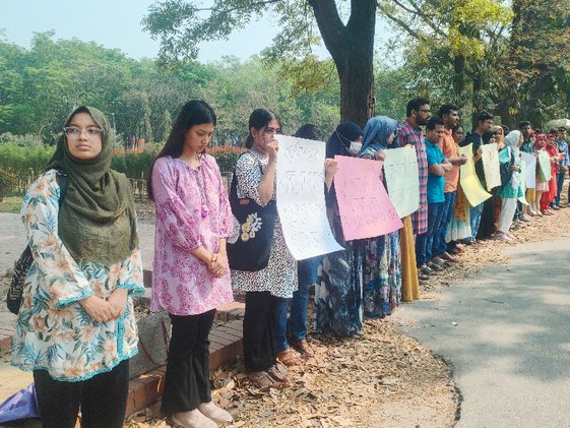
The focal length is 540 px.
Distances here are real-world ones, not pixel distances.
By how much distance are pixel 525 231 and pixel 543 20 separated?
8.33m

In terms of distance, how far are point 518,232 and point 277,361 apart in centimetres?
704

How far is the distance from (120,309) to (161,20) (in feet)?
28.8

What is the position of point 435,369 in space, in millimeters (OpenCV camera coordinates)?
(1022, 1057, 3667)

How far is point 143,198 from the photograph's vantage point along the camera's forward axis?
51.4 ft

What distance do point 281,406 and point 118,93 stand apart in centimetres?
4603

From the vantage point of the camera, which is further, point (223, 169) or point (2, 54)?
point (2, 54)

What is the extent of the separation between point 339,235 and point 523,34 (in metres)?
12.6

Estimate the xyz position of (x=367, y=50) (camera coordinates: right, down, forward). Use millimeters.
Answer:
(1225, -2436, 8029)

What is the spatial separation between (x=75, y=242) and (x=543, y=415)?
8.49 feet

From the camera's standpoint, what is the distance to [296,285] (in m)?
3.51

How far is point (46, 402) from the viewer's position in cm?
218

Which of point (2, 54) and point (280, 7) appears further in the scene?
point (2, 54)

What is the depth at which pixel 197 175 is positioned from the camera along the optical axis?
112 inches

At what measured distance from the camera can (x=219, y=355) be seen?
3521 mm

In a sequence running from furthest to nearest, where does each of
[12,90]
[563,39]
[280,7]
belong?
[12,90] → [563,39] → [280,7]

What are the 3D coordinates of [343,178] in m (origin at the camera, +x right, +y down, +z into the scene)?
(0.47, -0.28, 4.28)

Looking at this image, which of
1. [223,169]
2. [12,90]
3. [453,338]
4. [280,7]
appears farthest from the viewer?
[12,90]

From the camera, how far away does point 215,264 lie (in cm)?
278

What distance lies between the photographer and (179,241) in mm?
2689

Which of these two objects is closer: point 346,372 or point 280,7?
point 346,372

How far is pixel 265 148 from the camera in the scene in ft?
10.9

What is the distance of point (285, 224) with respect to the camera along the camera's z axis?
3.47 m
